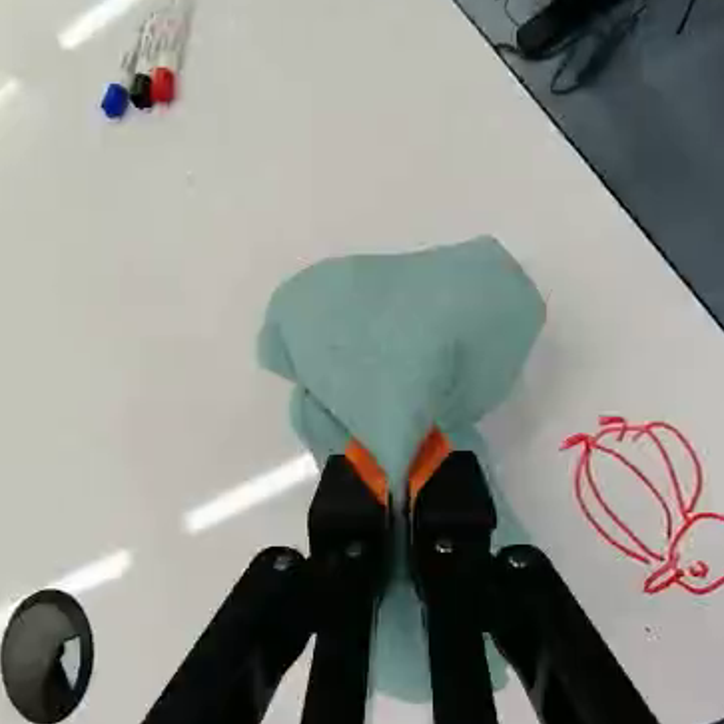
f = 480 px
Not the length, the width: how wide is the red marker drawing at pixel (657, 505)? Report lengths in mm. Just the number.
64
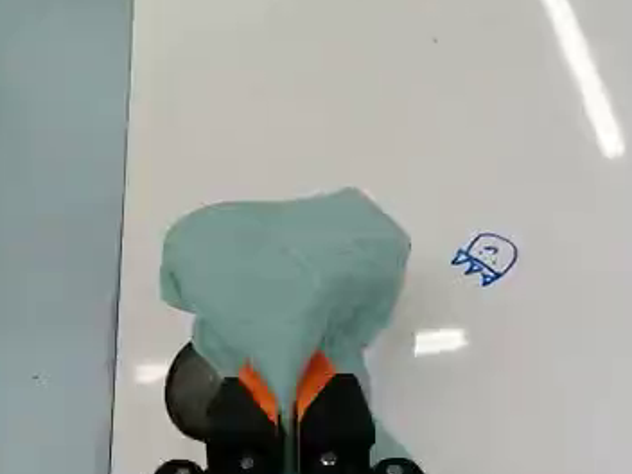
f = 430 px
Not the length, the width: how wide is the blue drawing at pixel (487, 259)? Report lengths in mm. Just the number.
37
